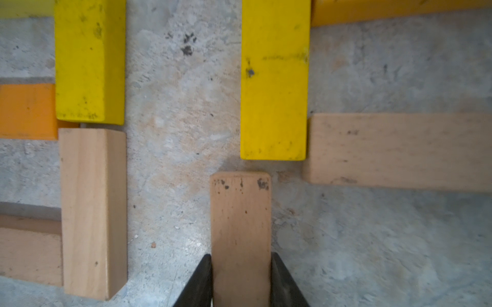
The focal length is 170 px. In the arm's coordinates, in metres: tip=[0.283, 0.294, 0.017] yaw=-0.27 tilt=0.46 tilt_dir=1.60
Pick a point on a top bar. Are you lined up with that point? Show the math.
Top bar: at (399, 10)
Where the gripper would land: (239, 260)
Gap right in the image: about 0.072 m
Gap up in the image: about 0.115 m
Image right, in the arm's axes = (cos(yaw), sin(yaw)) = (cos(-0.27), sin(-0.27)) = (0.964, -0.267)
Image up, in the arm's axes = (-sin(yaw), cos(yaw)) = (0.267, 0.964)
Move = gap right * image right + gap up * image up = 0.072 * (0.964, -0.267) + 0.115 * (0.267, 0.964) = (0.100, 0.092) m
Goal = tip + move = (0.283, 0.294) + (0.100, 0.092) = (0.383, 0.386) m
Length of the move = sqrt(0.100^2 + 0.092^2) = 0.136 m
Lined up (within 0.02 m)? 0.136 >= 0.02, so no
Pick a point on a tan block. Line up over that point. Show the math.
Tan block: at (239, 212)
Where the gripper would land: (239, 260)
Gap right in the image: about 0.002 m
Gap up in the image: about 0.030 m
Image right, in the arm's axes = (cos(yaw), sin(yaw)) = (cos(-0.27), sin(-0.27)) = (0.964, -0.267)
Image up, in the arm's axes = (-sin(yaw), cos(yaw)) = (0.267, 0.964)
Move = gap right * image right + gap up * image up = 0.002 * (0.964, -0.267) + 0.030 * (0.267, 0.964) = (0.010, 0.028) m
Goal = tip + move = (0.283, 0.294) + (0.010, 0.028) = (0.293, 0.322) m
Length of the move = sqrt(0.010^2 + 0.028^2) = 0.030 m
Lined up to begin with (within 0.02 m)? 0.030 >= 0.02, so no
